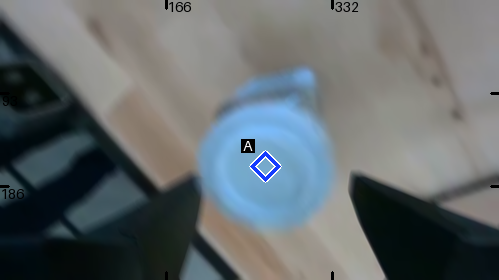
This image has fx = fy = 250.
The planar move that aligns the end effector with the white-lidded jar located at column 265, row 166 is 0.007 meters left and 0.018 meters up.
